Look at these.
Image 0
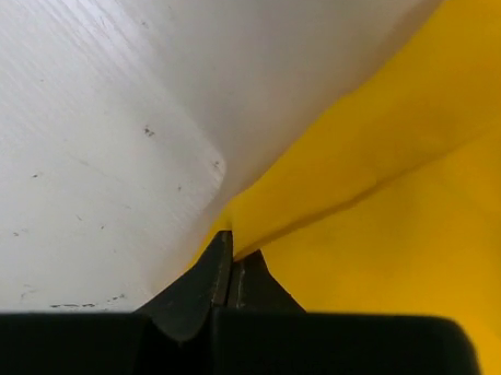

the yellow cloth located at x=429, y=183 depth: 14.8cm
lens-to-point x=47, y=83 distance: 13.7cm
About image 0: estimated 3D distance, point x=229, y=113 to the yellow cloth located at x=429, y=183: 7.3cm
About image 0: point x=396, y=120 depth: 13.5cm
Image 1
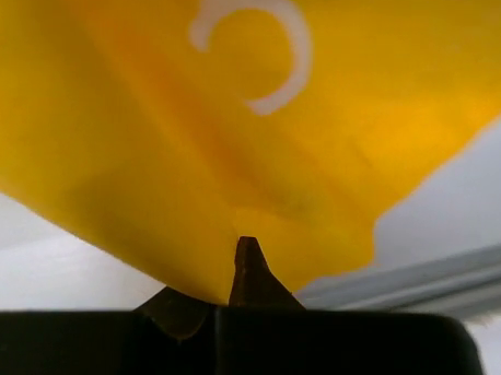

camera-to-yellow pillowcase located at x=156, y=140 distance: 15.0cm
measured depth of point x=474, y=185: 19.6cm
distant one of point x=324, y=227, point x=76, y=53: point x=324, y=227
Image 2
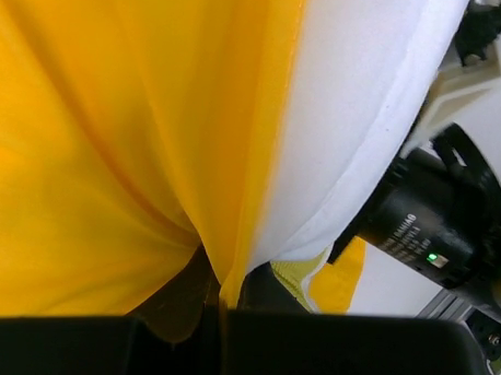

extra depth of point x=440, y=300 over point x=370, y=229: 25.3cm
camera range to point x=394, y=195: 19.4cm
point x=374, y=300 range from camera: 41.6cm
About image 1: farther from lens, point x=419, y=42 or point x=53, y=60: point x=419, y=42
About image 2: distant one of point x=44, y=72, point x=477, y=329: point x=477, y=329
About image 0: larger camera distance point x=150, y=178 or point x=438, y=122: point x=150, y=178
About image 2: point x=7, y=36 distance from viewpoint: 20.3cm
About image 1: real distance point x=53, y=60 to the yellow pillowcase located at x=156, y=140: 4.0cm
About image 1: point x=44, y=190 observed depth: 14.5cm
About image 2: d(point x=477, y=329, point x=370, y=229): 36.0cm
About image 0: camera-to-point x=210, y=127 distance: 14.4cm
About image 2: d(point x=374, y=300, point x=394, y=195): 25.3cm
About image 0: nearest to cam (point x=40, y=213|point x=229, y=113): point x=229, y=113
